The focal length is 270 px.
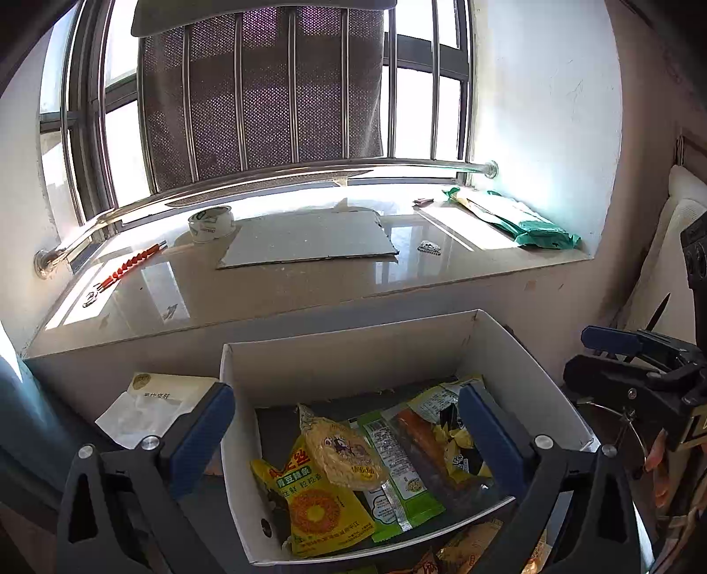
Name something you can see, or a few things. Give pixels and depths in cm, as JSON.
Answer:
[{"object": "yellow bag", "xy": [309, 508], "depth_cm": 18.8}, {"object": "tissue pack", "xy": [150, 402], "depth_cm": 22.6}, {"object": "windowsill", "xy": [309, 274], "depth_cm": 35.7}, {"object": "white cardboard box", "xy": [354, 340], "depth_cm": 27.3}, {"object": "round yellow cracker pack", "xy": [343, 455], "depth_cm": 19.7}]

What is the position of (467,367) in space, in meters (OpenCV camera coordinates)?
(0.155, 0.080, 0.325)

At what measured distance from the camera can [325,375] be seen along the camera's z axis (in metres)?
0.30

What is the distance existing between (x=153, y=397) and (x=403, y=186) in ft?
2.71

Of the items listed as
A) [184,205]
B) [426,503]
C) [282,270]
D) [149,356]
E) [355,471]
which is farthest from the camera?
[184,205]

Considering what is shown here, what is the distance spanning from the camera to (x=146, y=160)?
18.03 inches

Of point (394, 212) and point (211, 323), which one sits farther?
point (394, 212)

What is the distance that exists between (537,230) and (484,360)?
0.34m

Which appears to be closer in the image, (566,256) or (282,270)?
(282,270)

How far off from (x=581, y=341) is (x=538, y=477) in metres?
1.00

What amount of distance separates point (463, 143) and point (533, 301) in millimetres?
603

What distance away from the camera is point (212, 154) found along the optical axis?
1.713 ft

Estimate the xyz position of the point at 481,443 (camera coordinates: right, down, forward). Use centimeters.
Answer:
(5.0, 5.1, 8.3)

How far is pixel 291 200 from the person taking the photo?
636 mm

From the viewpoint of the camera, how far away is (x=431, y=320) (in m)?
0.28

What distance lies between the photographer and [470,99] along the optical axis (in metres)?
0.62

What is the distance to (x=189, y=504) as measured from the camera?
20.4 cm

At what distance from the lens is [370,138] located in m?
0.62
